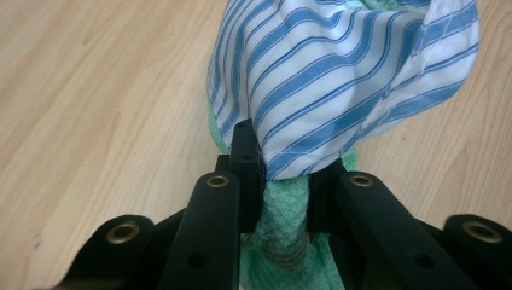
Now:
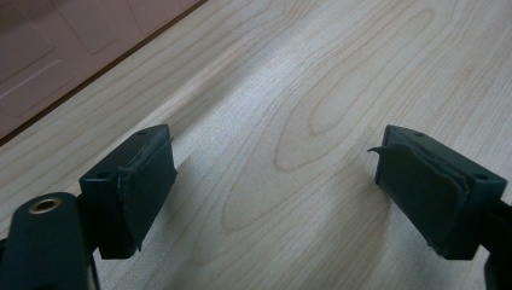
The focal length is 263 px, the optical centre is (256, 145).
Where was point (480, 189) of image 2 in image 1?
on the gripper
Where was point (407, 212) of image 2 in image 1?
on the gripper
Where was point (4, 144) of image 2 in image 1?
out of view
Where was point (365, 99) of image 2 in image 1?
out of view
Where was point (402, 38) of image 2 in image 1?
out of view
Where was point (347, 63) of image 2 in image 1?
out of view
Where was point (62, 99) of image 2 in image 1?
out of view
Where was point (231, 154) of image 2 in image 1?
out of view
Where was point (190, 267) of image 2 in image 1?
out of view
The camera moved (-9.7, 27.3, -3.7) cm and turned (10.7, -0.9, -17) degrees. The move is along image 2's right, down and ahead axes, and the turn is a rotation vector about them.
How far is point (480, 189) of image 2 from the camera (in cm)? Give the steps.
Match in image 1: it moves with the camera, so can't triangulate
Estimated depth ≈ 5.9 cm
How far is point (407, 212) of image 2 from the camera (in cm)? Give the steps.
Match in image 1: it moves with the camera, so can't triangulate
Estimated depth ≈ 7.9 cm
